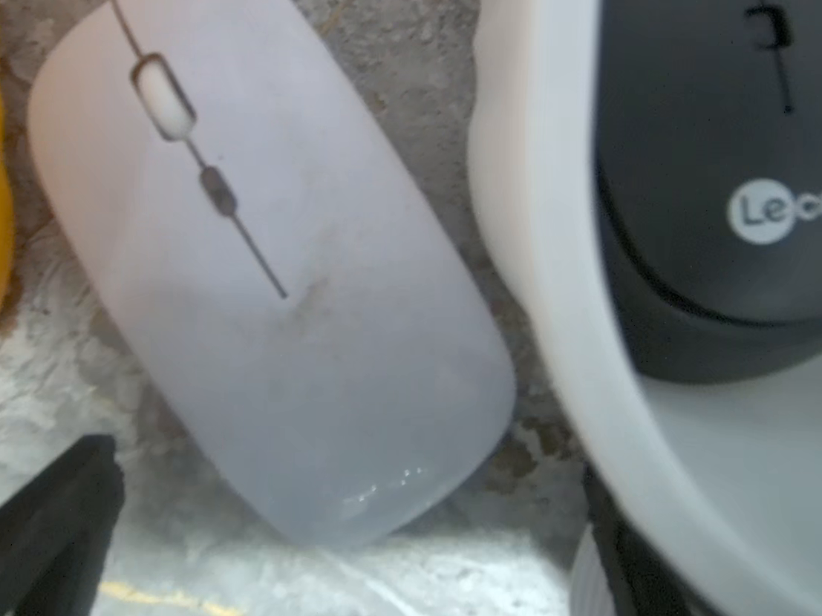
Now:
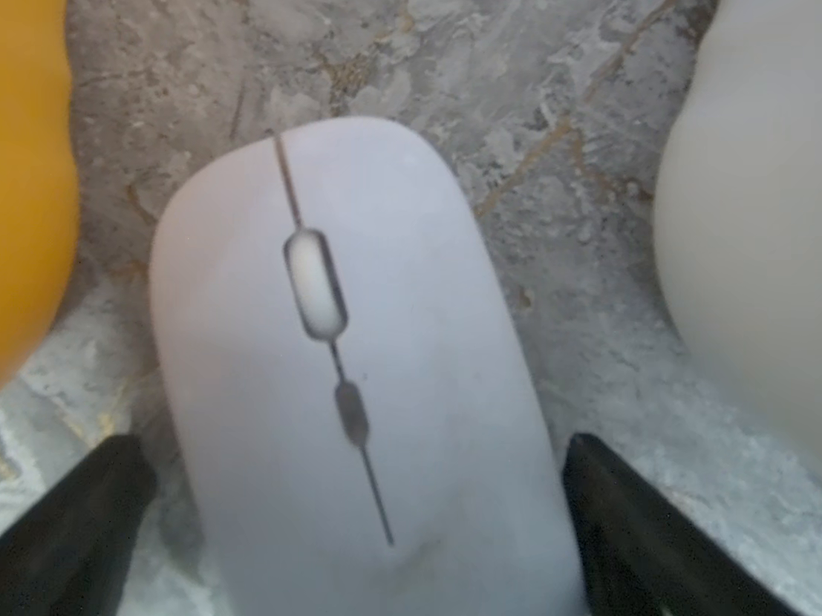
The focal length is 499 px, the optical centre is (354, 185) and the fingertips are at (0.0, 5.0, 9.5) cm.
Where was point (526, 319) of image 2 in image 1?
[384, 119]
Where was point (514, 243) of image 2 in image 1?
[362, 53]
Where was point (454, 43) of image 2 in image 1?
out of view
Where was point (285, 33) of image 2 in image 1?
out of view
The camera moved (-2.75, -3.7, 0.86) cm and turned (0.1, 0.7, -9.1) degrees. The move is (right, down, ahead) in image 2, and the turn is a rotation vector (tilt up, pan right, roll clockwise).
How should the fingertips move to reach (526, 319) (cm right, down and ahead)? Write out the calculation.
Match in image 1: (384, 119)
Lens distortion: small
With the camera's turn undone = (384, 119) rotated by (-0.1, -0.7, 9.1) degrees = (388, 125)
Disparity in y = 125 - 319 = -194 px
Pixels from centre = 125 - 185 = -60 px
Depth = (focal length * move down - pixels from centre * move ahead) / disparity = (499 * (-3.7) - (-60) * 0.86) / (-194) = (-1846.3 - (-51.6)) / (-194) = -1794.7 / (-194) = 9.3 cm
Right of the camera ≈ 3.2 cm
Down from the camera ≈ 2.3 cm
Offset = (right, down, depth) - fingertips = (3.2, 2.3, 9.3) - (0.0, 5.0, 9.5) = (3.2, -2.7, -0.2) cm
Is that point where the fingertips would close? no
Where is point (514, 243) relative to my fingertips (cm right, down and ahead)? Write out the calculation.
Match in image 1: (362, 53)
Lens distortion: small
With the camera's turn undone = (362, 53) rotated by (-0.1, -0.7, 9.1) degrees = (377, 56)
Disparity in y = 56 - 243 = -187 px
Pixels from centre = 56 - 185 = -129 px
Depth = (focal length * move down - pixels from centre * move ahead) / disparity = (499 * (-3.7) - (-129) * 0.86) / (-187) = (-1846.3 - (-110.94)) / (-187) = -1735.36 / (-187) = 9.3 cm
Right of the camera = (x - centre x) * depth / focal length = (514 - 354) * 9.3 / 499 = 3.0 cm
Down from the camera = (y - centre y) * depth / focal length = (243 - 185) * 9.3 / 499 = 1.1 cm
Offset = (right, down, depth) - fingertips = (3.0, 1.1, 9.3) - (0.0, 5.0, 9.5) = (3.0, -3.9, -0.2) cm
Is that point where the fingertips would close? no
